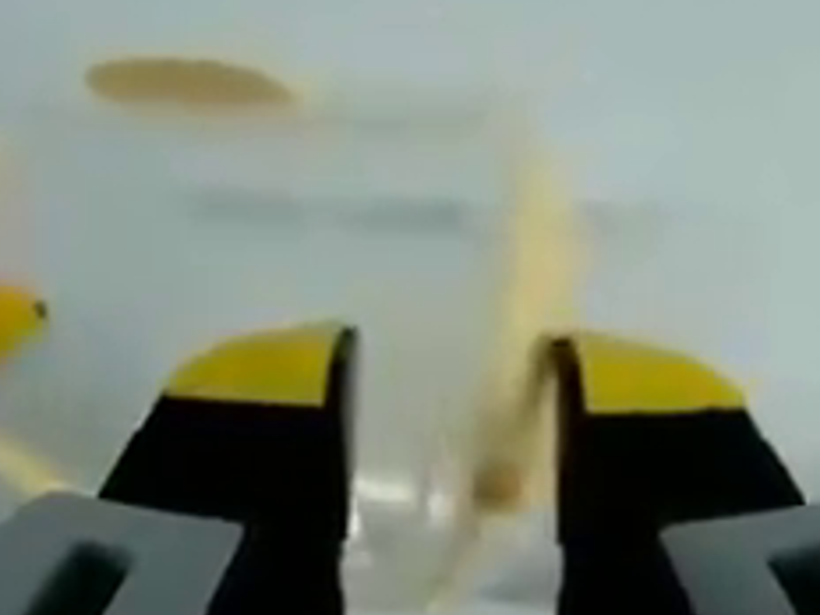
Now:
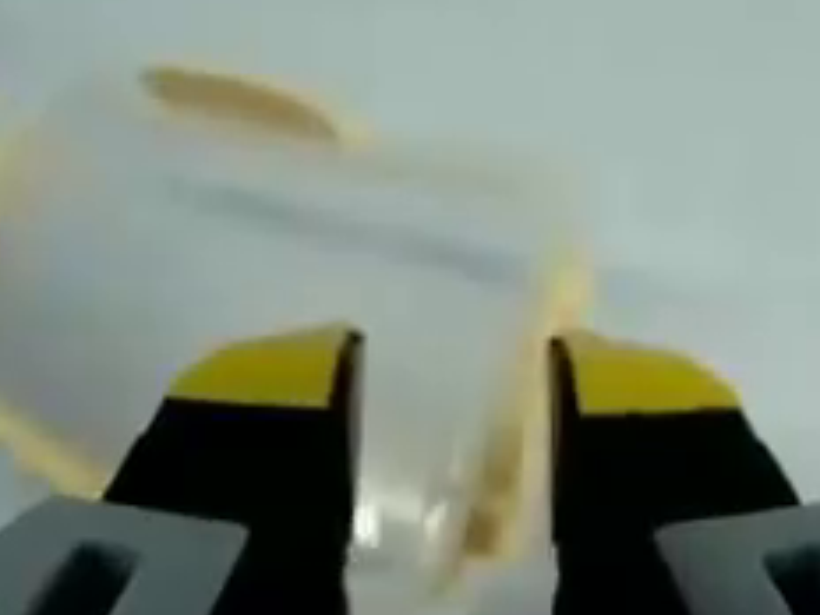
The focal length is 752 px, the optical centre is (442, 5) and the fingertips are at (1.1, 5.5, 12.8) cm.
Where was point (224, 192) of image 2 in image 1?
[196, 183]
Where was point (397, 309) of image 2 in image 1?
[385, 282]
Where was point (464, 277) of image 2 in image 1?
[447, 234]
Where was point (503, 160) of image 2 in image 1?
[471, 109]
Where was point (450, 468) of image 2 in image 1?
[450, 430]
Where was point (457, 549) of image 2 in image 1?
[469, 510]
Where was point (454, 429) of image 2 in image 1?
[450, 394]
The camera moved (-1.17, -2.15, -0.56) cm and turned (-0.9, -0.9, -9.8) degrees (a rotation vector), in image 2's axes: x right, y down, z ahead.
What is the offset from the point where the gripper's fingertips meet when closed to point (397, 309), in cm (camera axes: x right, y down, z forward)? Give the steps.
Same point in image 1: (385, 282)
Lens distortion: too large to triangulate
Depth by eye ~ 22.0 cm
Right of the camera ~ -1.4 cm
Down from the camera ~ 9.4 cm
From the fingertips = (right, down, depth) - fingertips = (-1.4, 9.4, 22.0) - (1.1, 5.5, 12.8) = (-2.5, 3.9, 9.2) cm
Between the fingers? no
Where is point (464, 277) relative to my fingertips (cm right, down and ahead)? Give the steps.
Same point in image 1: (447, 234)
Lens distortion: too large to triangulate
Depth by eye ~ 22.2 cm
Right of the camera ~ 0.7 cm
Down from the camera ~ 8.4 cm
From the fingertips = (right, down, depth) - fingertips = (0.7, 8.4, 22.2) - (1.1, 5.5, 12.8) = (-0.4, 2.9, 9.4) cm
Between the fingers? no
